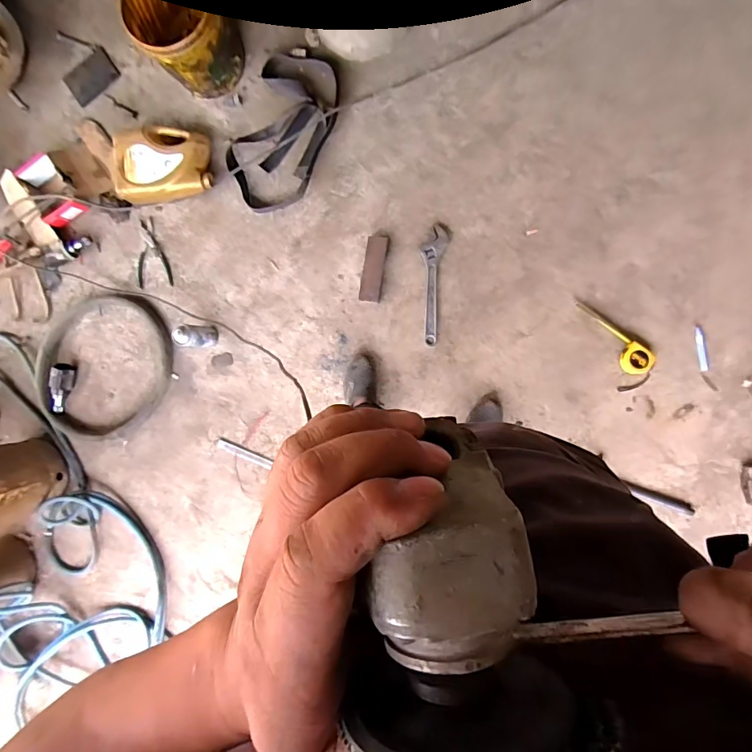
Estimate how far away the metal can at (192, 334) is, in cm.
143.6
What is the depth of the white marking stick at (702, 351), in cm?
132.3
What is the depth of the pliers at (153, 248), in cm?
155.7
